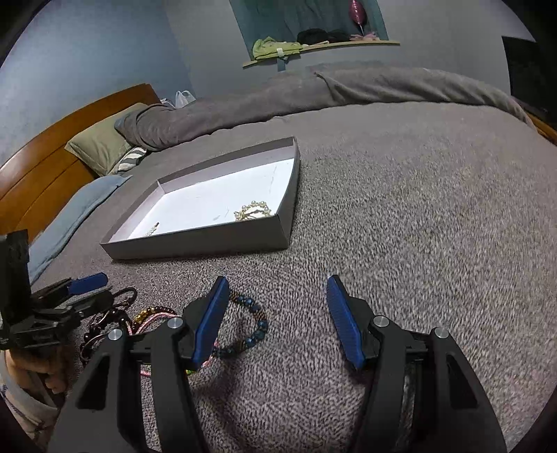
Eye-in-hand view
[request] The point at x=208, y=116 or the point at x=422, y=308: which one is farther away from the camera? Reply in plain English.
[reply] Seen from the camera, of the point at x=208, y=116 and the point at x=422, y=308 the further one is the point at x=208, y=116.
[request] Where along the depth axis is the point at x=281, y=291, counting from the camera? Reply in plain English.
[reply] From the lens, the point at x=281, y=291 is about 5.7 inches away.
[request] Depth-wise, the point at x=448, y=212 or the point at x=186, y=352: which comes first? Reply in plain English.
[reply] In this photo, of the point at x=448, y=212 and the point at x=186, y=352, the one closer to the camera is the point at x=186, y=352.
